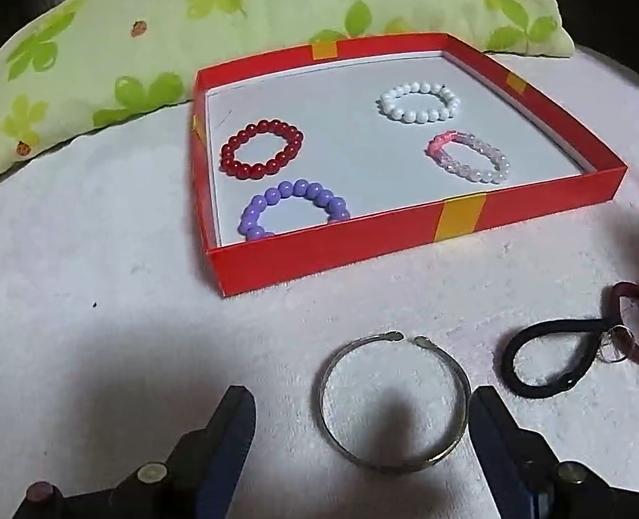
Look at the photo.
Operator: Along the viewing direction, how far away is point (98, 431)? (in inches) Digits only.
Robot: 6.2
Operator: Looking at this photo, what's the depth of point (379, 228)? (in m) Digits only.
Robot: 0.191
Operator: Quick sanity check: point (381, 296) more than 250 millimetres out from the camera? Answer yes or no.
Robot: no
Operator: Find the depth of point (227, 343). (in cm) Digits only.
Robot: 18.4
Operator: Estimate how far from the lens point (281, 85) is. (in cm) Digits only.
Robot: 35.7
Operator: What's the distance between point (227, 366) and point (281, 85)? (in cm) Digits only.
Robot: 27.8
